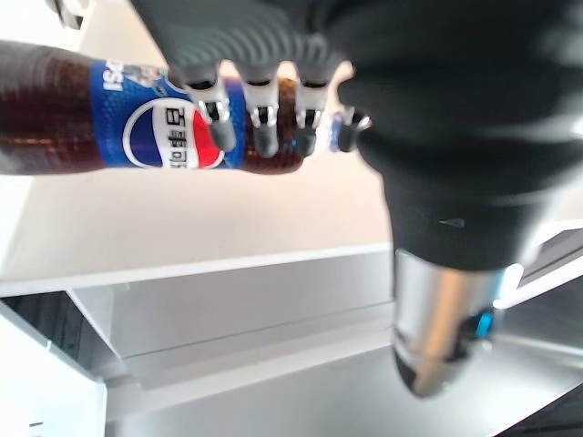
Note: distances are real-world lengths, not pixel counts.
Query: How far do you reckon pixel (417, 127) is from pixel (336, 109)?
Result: Roughly 33.3 centimeters.
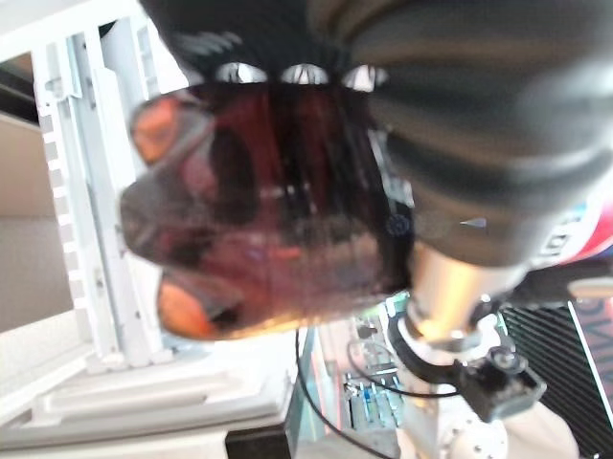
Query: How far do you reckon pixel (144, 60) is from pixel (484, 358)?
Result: Roughly 39.3 centimeters.
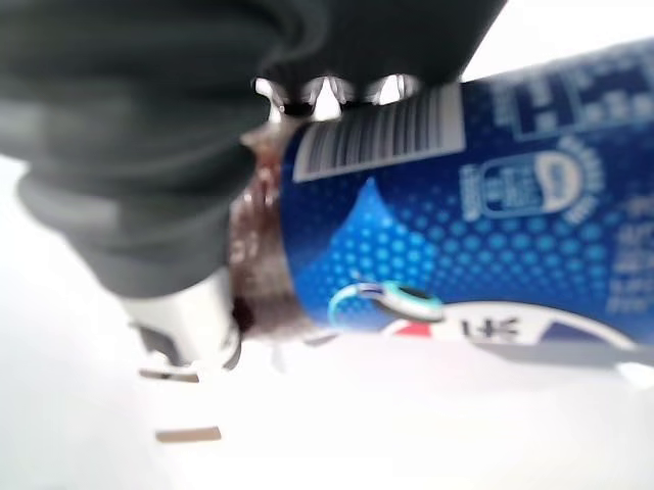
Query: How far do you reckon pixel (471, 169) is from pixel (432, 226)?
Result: Roughly 1.4 centimeters.
